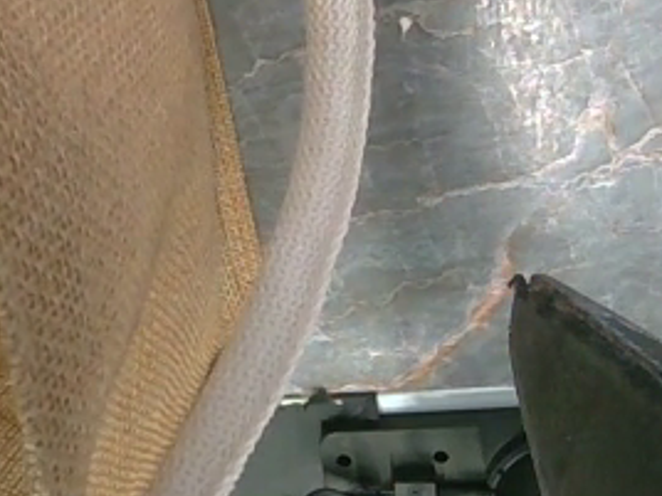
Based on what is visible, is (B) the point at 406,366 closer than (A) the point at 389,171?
No

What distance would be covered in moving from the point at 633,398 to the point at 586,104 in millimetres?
252

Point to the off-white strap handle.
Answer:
(317, 75)

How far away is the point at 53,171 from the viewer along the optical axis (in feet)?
0.39

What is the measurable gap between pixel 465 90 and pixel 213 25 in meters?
0.09

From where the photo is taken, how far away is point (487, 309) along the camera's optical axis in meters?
0.38

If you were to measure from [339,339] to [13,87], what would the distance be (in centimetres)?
29.0

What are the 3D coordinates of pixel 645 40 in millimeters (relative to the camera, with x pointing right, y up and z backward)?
(106, 70, -331)

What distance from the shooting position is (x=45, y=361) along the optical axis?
0.368 feet

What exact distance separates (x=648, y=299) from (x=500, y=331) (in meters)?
0.06

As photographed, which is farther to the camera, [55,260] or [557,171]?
[557,171]

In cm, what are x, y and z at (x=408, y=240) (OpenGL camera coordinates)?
(2.9, 0.3, -37.1)

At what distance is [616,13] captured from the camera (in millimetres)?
328

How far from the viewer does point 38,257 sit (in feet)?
0.37

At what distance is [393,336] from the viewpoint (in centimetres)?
39.1

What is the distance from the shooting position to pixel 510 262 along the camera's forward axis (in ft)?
1.22

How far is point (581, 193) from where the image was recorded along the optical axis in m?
0.36

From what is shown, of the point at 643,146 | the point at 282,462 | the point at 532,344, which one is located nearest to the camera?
the point at 532,344
